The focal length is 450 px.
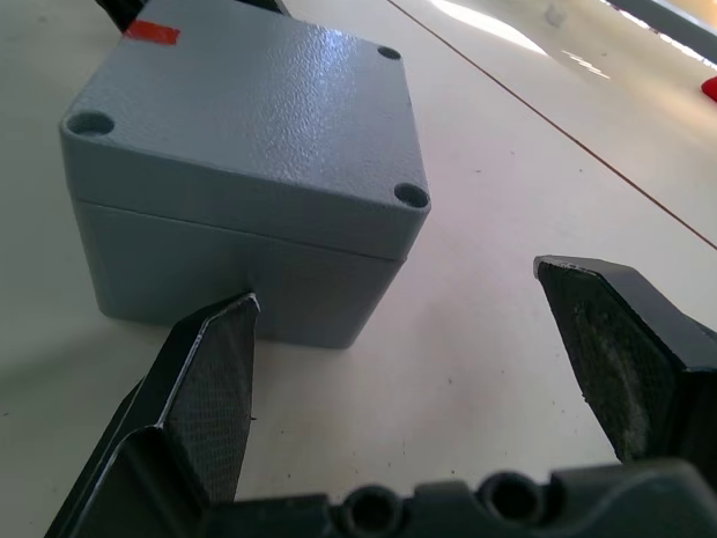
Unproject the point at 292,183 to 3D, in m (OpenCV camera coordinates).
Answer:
(-0.012, -0.015, 0.080)

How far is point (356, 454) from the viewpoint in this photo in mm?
110

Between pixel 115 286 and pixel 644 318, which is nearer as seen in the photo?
pixel 644 318

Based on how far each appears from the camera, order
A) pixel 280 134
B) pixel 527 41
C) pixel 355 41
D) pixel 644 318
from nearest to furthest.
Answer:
1. pixel 644 318
2. pixel 280 134
3. pixel 355 41
4. pixel 527 41

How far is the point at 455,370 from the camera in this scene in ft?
0.444

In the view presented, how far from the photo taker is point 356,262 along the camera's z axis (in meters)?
0.096

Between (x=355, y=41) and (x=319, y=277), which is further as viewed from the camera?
(x=355, y=41)

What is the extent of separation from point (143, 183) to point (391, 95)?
0.067m

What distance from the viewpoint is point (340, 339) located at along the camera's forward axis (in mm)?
121

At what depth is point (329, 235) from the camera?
89 millimetres

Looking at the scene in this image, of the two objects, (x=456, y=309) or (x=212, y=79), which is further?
(x=456, y=309)

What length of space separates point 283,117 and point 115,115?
32 mm

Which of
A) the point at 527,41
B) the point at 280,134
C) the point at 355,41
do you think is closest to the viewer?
the point at 280,134

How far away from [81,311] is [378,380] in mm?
76

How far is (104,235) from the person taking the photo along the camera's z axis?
0.085 metres

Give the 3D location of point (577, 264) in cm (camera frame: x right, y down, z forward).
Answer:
(4.3, -0.1, 8.8)

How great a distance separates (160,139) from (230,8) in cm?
6.9

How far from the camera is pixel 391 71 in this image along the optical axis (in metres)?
0.127

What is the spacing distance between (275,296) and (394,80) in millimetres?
68

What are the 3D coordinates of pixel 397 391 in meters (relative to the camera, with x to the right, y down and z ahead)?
(0.011, 0.034, 0.124)

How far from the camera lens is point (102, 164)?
74mm

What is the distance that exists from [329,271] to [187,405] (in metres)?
0.041

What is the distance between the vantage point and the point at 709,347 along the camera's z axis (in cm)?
6.0
